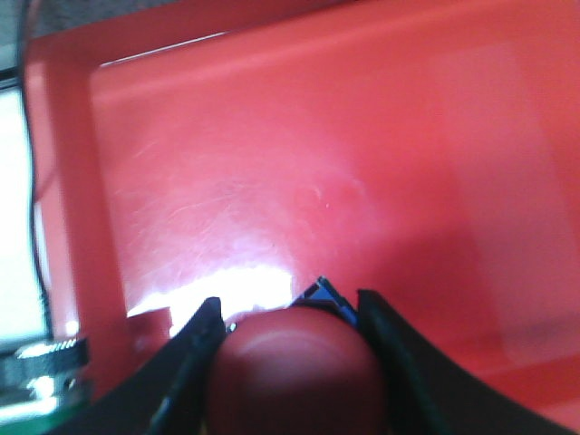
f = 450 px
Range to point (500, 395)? 70 millimetres
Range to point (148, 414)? 66 millimetres
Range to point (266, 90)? 262 millimetres
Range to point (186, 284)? 252 millimetres
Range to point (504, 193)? 243 millimetres
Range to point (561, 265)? 235 millimetres
